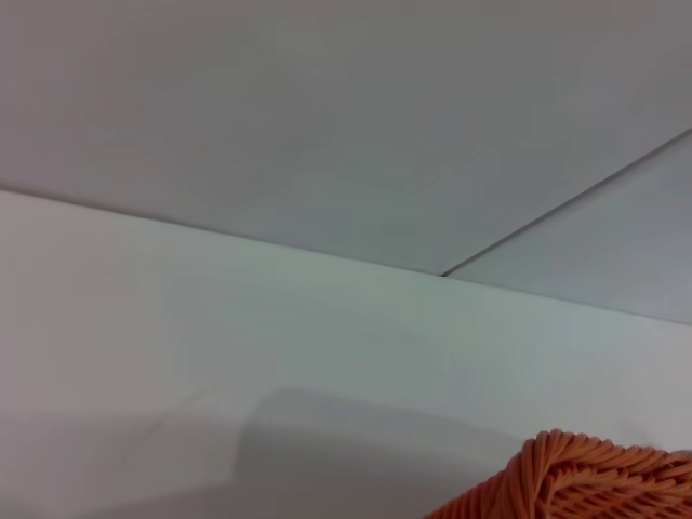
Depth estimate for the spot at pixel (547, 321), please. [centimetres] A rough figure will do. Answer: Looks like 47 centimetres.
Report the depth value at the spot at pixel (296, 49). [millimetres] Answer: Its depth is about 215 millimetres.
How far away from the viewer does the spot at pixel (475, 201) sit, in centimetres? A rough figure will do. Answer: It's 33 centimetres away.
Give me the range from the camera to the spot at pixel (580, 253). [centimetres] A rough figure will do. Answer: Its depth is about 42 centimetres.
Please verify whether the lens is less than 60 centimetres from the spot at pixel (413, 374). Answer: Yes.
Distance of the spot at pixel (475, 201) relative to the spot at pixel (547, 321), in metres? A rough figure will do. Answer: I get 0.18 metres.
